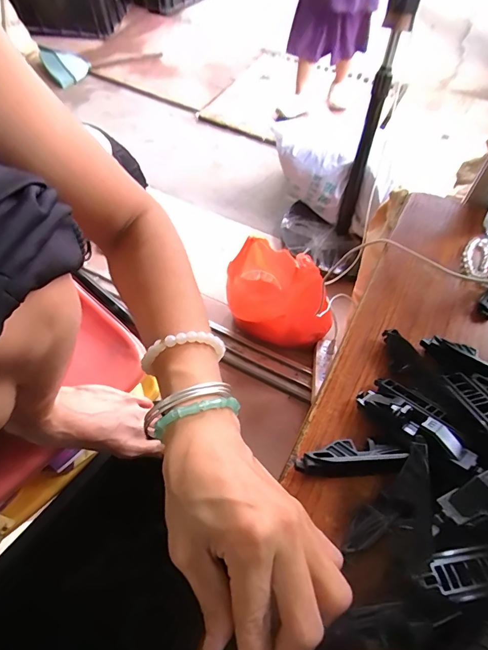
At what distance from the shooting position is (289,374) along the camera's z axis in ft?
3.054

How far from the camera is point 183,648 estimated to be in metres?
0.582

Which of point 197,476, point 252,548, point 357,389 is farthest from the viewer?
point 357,389

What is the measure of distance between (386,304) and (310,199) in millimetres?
888

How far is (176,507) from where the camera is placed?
20.9 centimetres

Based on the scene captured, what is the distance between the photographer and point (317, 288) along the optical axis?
811mm

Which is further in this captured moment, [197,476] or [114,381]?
[114,381]

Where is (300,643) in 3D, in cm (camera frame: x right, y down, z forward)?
(2.5, 14.0, 17.5)

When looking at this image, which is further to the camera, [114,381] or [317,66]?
[317,66]

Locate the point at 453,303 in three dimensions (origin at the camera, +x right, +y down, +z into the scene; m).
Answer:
(0.188, -0.020, 0.351)

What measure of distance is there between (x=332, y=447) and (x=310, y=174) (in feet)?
3.347

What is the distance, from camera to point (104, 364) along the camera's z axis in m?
0.530

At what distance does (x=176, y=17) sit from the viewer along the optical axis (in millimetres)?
1951

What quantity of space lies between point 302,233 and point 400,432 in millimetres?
991

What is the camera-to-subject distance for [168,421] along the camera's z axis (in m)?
0.235

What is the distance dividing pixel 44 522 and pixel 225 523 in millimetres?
606

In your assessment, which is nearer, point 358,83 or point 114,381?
point 114,381

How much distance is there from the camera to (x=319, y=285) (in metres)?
0.814

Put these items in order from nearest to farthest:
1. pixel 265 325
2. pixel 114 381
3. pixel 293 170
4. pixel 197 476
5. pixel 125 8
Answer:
pixel 197 476
pixel 114 381
pixel 265 325
pixel 293 170
pixel 125 8

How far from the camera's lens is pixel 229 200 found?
136.1 centimetres

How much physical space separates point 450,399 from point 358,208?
0.941 meters

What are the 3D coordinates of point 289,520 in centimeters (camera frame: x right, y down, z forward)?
(2.2, 9.4, 19.2)

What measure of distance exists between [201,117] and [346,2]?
2.131ft
